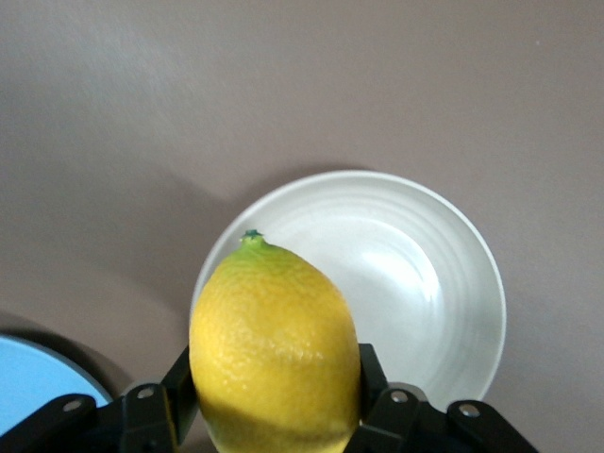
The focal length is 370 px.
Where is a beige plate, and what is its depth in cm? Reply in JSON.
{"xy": [415, 274], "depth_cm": 24.3}
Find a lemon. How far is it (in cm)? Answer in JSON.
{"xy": [275, 350], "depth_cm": 11.4}
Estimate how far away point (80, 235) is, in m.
0.232
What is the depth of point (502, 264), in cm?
25.3
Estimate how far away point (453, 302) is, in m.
0.244
